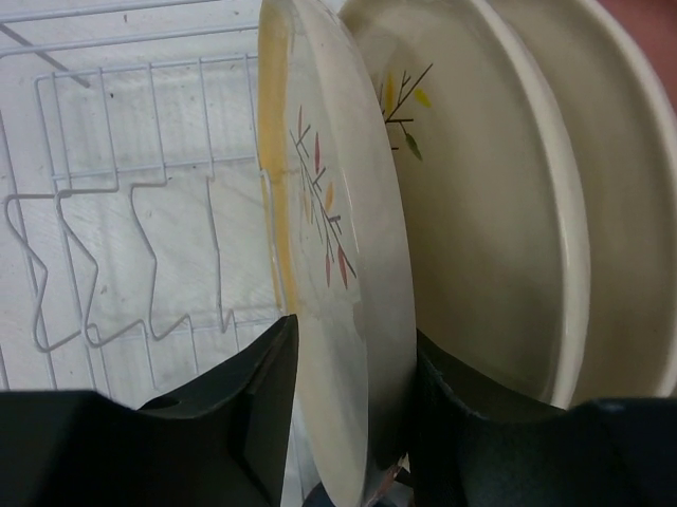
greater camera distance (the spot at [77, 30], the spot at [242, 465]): spot at [77, 30]
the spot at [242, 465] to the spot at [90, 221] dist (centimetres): 27.4
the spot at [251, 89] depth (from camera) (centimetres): 28.0
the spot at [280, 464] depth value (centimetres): 11.1
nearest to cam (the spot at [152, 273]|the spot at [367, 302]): spot at [367, 302]
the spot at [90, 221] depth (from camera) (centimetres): 28.8
